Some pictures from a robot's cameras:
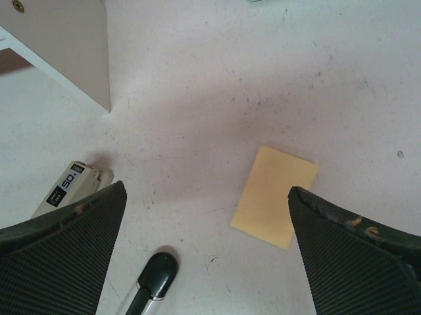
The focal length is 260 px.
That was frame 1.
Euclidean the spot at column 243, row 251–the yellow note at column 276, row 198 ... 5.3 cm.
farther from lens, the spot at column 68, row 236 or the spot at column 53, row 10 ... The spot at column 53, row 10.
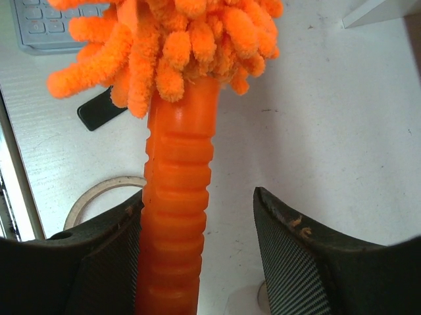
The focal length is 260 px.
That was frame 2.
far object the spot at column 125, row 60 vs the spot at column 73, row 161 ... The spot at column 73, row 161.
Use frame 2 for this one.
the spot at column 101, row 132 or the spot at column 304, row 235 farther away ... The spot at column 101, row 132.
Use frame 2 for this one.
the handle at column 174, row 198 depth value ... 9.6 cm.
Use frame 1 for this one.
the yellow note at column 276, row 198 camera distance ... 22.0 cm.
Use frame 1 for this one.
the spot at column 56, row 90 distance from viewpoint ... 30.6 cm.
